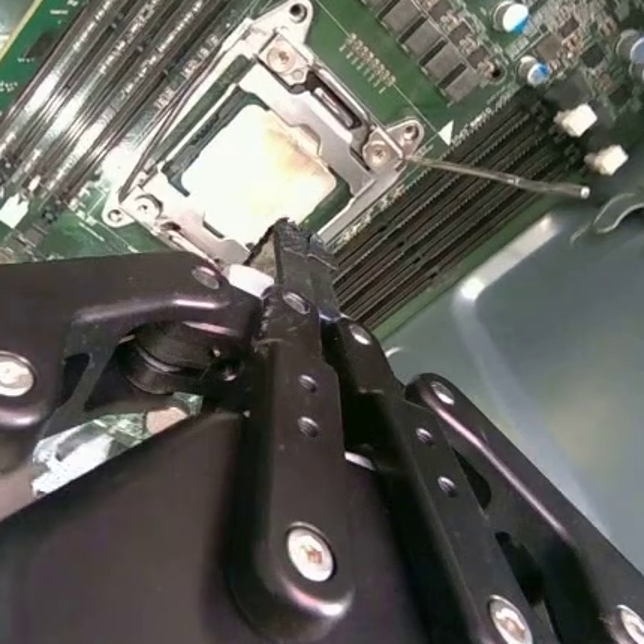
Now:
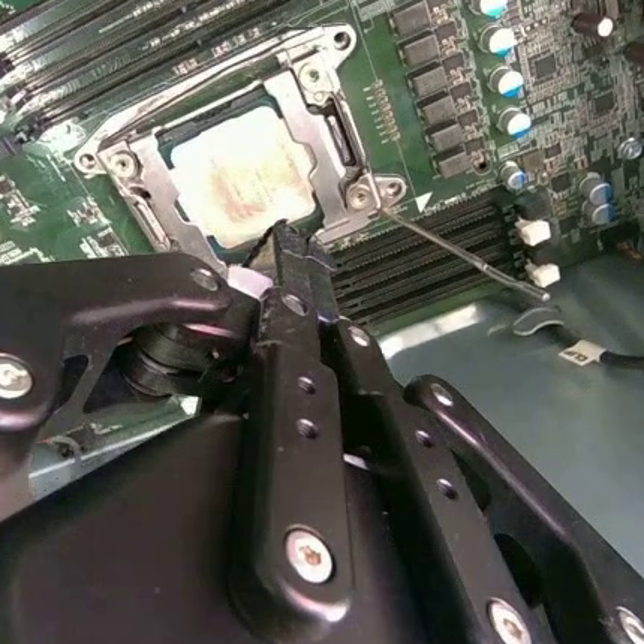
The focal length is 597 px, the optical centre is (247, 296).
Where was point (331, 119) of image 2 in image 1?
[318, 91]
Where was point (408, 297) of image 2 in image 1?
[471, 233]
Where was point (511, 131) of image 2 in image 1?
[508, 26]
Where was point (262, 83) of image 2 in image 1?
[238, 84]
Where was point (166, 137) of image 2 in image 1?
[173, 168]
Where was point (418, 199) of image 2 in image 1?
[441, 133]
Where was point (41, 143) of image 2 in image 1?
[71, 215]
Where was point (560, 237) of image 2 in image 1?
[617, 112]
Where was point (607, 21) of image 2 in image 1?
out of view
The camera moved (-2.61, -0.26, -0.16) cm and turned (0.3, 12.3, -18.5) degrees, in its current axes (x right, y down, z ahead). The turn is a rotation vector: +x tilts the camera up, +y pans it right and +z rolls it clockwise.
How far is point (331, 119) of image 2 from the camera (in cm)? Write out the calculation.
Match in image 1: (318, 91)
Lens distortion: small
With the camera's turn undone = (318, 91) rotated by (-0.3, -12.3, 18.5) degrees = (252, 109)
Parallax in x = 252 - 331 = -79 px
Pixels from centre = 252 - 247 = 5 px
Depth = (focal length * move right - pixels from centre * move ahead) / parallax = (597 * (-2.61) - 5 * (-0.16)) / (-79) = (-1558.17 - (-0.8)) / (-79) = -1557.37 / (-79) = 19.7 cm
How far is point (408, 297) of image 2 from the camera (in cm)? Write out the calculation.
Match in image 1: (471, 233)
Lens distortion: small
With the camera's turn undone = (471, 233) rotated by (-0.3, -12.3, 18.5) degrees = (343, 290)
Parallax in x = 343 - 408 = -65 px
Pixels from centre = 343 - 247 = 96 px
Depth = (focal length * move right - pixels from centre * move ahead) / parallax = (597 * (-2.61) - 96 * (-0.16)) / (-65) = (-1558.17 - (-15.36)) / (-65) = -1542.81 / (-65) = 23.7 cm
